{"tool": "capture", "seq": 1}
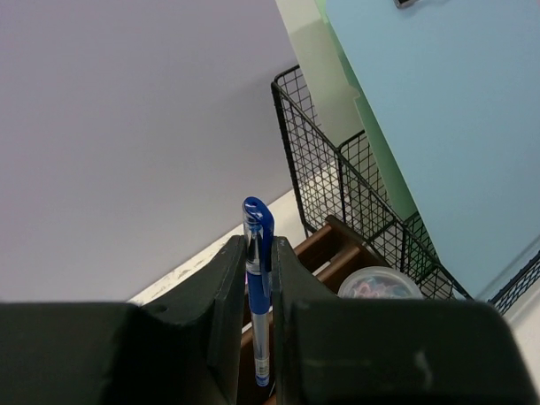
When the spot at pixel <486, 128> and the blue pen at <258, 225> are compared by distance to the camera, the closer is the blue pen at <258, 225>.
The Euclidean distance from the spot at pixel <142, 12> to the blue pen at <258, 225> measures 0.29 m.
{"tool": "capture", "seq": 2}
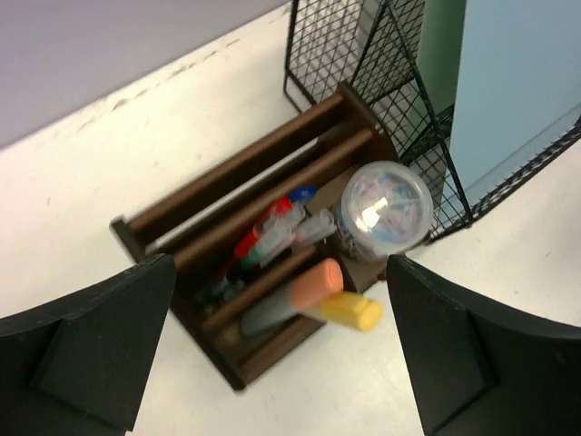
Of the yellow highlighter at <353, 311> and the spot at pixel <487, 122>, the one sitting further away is the spot at pixel <487, 122>.
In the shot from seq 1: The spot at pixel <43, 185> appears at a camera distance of 0.34 m.
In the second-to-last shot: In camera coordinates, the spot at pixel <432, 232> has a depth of 0.27 m.
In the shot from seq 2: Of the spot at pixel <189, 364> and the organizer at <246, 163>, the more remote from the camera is the spot at pixel <189, 364>.
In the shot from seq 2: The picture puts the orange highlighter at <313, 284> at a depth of 0.24 m.
